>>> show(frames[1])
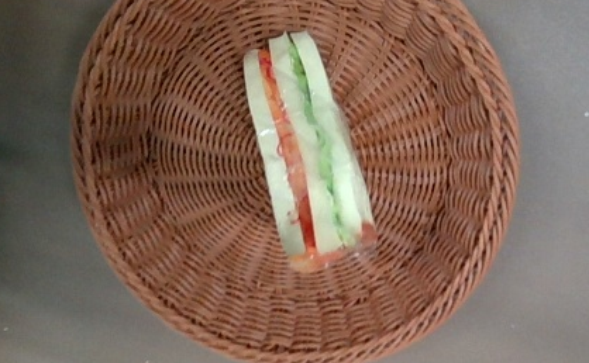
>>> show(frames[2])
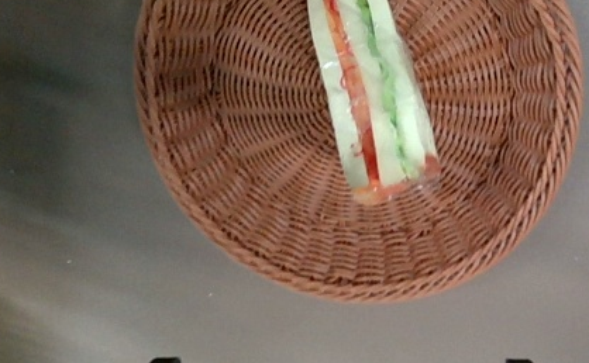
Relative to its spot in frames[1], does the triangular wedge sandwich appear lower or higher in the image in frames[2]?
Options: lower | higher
higher
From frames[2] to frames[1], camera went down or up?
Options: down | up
up
